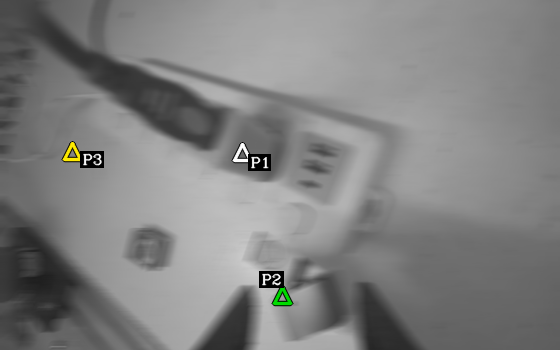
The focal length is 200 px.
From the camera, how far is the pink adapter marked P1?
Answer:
Estimated at 10.0 cm.
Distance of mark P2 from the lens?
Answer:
13.4 cm, roughly.
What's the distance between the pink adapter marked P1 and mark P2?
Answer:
About 9.5 cm.
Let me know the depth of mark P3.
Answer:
Its depth is about 28.2 cm.
